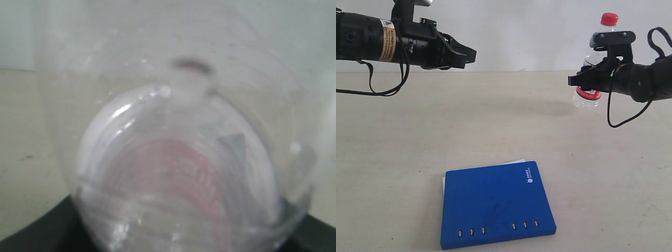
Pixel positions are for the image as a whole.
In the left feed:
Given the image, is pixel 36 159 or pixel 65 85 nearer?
pixel 36 159

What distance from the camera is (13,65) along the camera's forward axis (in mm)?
326

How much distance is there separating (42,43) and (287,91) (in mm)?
299

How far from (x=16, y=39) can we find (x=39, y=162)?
15.7 cm

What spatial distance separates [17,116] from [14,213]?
0.11 metres

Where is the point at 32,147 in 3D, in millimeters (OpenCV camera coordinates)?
(-130, 20, 256)

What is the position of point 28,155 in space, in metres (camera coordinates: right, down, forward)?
(-0.129, 0.027, 0.249)

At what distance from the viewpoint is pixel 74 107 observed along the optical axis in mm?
291

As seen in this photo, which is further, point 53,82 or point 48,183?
point 53,82

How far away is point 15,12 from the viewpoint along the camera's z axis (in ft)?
0.93

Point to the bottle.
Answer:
(179, 174)

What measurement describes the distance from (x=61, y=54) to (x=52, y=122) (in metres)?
0.09

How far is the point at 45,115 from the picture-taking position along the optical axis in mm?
284

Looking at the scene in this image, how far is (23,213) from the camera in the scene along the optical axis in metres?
0.21

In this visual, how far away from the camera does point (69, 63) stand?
31.7cm

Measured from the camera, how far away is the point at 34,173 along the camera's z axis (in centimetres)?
23.7

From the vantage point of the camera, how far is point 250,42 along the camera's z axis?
0.32 meters
